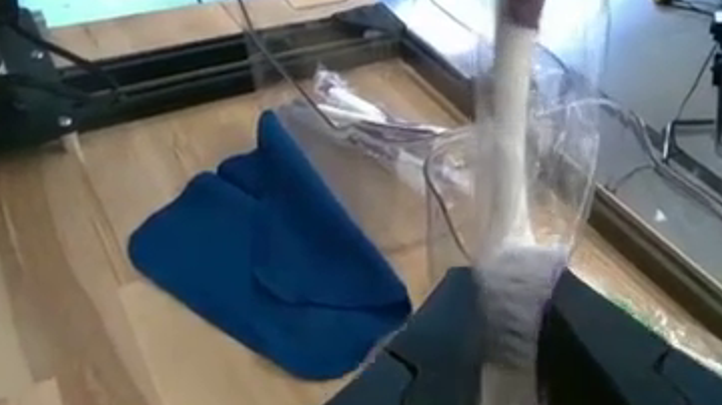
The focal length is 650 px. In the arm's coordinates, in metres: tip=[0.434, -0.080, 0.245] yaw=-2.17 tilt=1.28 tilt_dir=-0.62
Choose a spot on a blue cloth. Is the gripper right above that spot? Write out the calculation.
Blue cloth: at (269, 251)
Going straight down, the gripper lands at: (515, 287)
Gap right in the picture ≈ -0.119 m
Gap up in the picture ≈ 0.243 m
Picture right, in the arm's axes = (cos(yaw), sin(yaw)) = (cos(-2.17), sin(-2.17)) = (-0.564, -0.826)
Picture up, in the arm's axes = (-sin(yaw), cos(yaw)) = (0.826, -0.564)
Move = gap right × picture right + gap up × picture up = -0.119 × (-0.564, -0.826) + 0.243 × (0.826, -0.564) = (0.268, -0.039) m
New position = tip + move = (0.434, -0.080) + (0.268, -0.039) = (0.702, -0.119) m
Length of the move = √(0.268² + (-0.039)²) = 0.271 m
Lined up (within 0.02 m)? 0.271 ≥ 0.02, so no
